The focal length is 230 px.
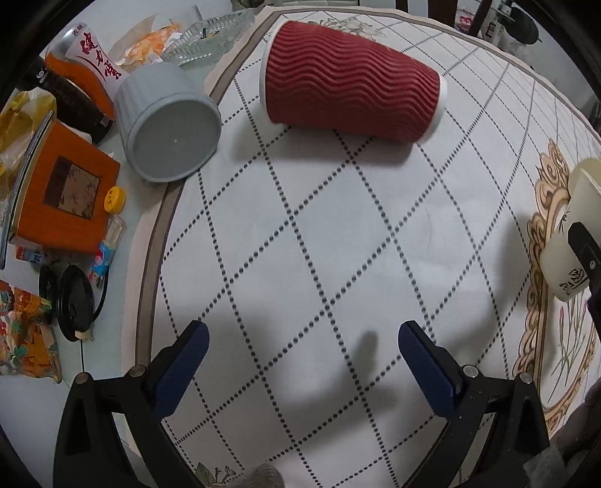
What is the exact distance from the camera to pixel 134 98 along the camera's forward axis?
105 mm

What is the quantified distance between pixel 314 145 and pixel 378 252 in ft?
0.303

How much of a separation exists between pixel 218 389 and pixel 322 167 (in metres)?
0.179

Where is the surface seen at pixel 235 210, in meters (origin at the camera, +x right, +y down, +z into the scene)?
(-0.048, -0.032, 0.161)

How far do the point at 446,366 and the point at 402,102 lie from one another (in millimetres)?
136

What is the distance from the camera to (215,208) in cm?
16.4

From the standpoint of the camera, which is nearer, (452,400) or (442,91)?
(452,400)

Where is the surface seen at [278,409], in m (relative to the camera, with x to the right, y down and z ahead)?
(-0.016, 0.107, 0.132)

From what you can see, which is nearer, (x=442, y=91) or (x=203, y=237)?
(x=442, y=91)

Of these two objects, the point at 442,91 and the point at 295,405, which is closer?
the point at 442,91

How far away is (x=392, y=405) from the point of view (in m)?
0.123

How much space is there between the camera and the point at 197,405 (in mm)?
139

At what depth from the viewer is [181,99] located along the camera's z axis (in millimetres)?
108

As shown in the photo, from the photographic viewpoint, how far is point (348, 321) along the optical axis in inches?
5.42

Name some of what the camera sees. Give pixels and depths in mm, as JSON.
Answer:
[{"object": "red cup", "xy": [352, 98], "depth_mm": 108}]

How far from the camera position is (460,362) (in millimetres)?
121

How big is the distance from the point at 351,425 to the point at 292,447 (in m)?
0.048

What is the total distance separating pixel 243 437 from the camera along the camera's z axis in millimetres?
131
